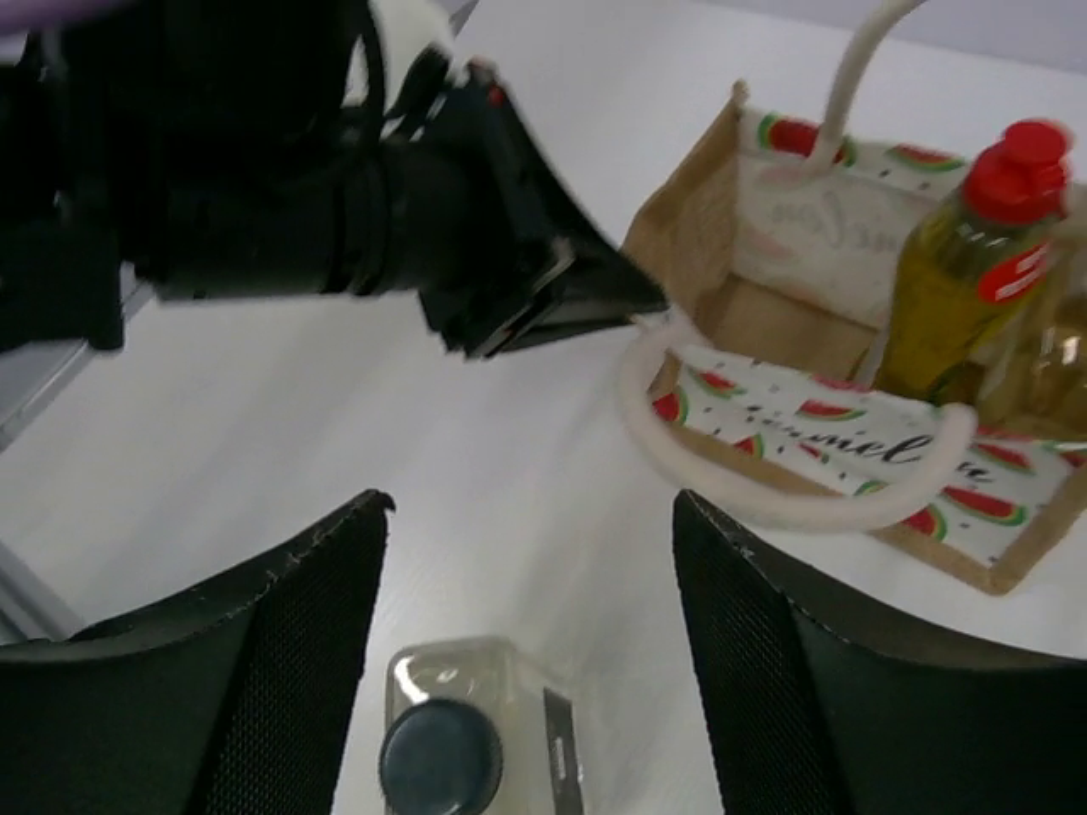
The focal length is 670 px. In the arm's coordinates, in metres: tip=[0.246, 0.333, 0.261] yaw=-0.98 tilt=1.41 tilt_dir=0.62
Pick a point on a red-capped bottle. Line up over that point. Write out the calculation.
Red-capped bottle: pixel (962, 272)
Where the gripper would land: (618, 680)
Error right in the image ≈ 0.154 m
Error up in the image ≈ 0.117 m
Image right, in the arm's axes = (cos(yaw), sin(yaw)) = (cos(-0.98), sin(-0.98)) = (0.557, -0.830)
Image up, in the arm's axes = (-sin(yaw), cos(yaw)) = (0.830, 0.557)
Move = error right × image right + error up × image up = 0.154 × (0.557, -0.830) + 0.117 × (0.830, 0.557) = (0.183, -0.063) m
Target = tip + move = (0.246, 0.333) + (0.183, -0.063) = (0.429, 0.270) m
Length of the move = √(0.183² + (-0.063)²) = 0.194 m
Lined up to begin with (within 0.02 m)? 0.194 ≥ 0.02, so no
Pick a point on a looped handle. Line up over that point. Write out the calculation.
Looped handle: pixel (800, 506)
Where the gripper would land: (618, 680)
Error right in the image ≈ 0.069 m
Error up in the image ≈ 0.013 m
Image right, in the arm's axes = (cos(yaw), sin(yaw)) = (cos(-0.98), sin(-0.98)) = (0.557, -0.830)
Image up, in the arm's axes = (-sin(yaw), cos(yaw)) = (0.830, 0.557)
Move = error right × image right + error up × image up = 0.069 × (0.557, -0.830) + 0.013 × (0.830, 0.557) = (0.049, -0.050) m
Target = tip + move = (0.246, 0.333) + (0.049, -0.050) = (0.295, 0.283) m
Length of the move = √(0.049² + (-0.050)²) = 0.070 m
Lined up to begin with (within 0.02 m)? 0.070 ≥ 0.02, so no
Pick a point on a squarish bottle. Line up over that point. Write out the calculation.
Squarish bottle: pixel (467, 746)
Where the gripper would land: (618, 680)
Error right in the image ≈ -0.030 m
Error up in the image ≈ -0.043 m
Image right, in the arm's axes = (cos(yaw), sin(yaw)) = (cos(-0.98), sin(-0.98)) = (0.557, -0.830)
Image up, in the arm's axes = (-sin(yaw), cos(yaw)) = (0.830, 0.557)
Move = error right × image right + error up × image up = -0.030 × (0.557, -0.830) + (-0.043) × (0.830, 0.557) = (-0.052, 0.001) m
Target = tip + move = (0.246, 0.333) + (-0.052, 0.001) = (0.194, 0.334) m
Length of the move = √((-0.052)² + 0.001²) = 0.052 m
Lined up to begin with (within 0.02 m)? 0.052 ≥ 0.02, so no
